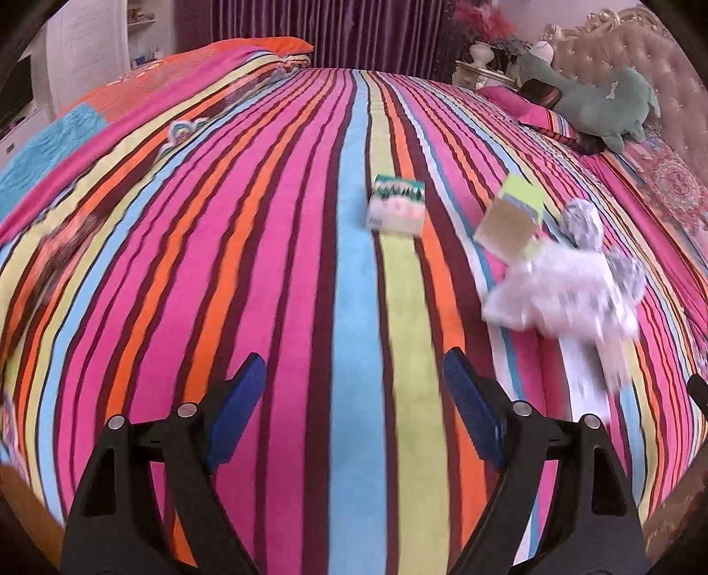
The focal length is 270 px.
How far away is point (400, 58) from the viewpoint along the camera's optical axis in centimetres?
212.5

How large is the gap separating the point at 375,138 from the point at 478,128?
320mm

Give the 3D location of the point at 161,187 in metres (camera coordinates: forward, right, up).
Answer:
(0.286, -0.259, 0.139)

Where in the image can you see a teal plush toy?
[593,106]

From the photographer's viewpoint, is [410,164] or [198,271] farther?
[410,164]

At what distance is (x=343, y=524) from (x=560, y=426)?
0.12 meters

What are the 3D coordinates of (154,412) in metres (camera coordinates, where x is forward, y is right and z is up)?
(0.134, -0.133, -0.082)

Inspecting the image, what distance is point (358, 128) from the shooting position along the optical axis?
1.326 ft

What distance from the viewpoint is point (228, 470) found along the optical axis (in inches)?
4.80

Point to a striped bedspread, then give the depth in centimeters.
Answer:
(265, 265), 21.5 centimeters

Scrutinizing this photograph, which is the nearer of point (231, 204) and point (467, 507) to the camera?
point (467, 507)

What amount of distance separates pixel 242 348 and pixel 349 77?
41.00 inches

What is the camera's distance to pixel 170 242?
0.735 ft

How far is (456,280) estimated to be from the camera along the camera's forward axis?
22.2cm

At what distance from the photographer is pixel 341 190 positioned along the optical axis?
0.29 meters

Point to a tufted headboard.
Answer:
(655,66)

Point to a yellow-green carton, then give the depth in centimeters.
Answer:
(513,216), 21.2 centimeters

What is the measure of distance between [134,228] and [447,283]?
340 millimetres

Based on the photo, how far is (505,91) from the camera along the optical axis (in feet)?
2.83

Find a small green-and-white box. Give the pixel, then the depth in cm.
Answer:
[396,204], 24.1 cm

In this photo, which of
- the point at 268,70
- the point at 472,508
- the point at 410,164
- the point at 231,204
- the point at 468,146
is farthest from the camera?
the point at 268,70

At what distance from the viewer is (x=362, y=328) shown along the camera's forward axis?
0.618ft
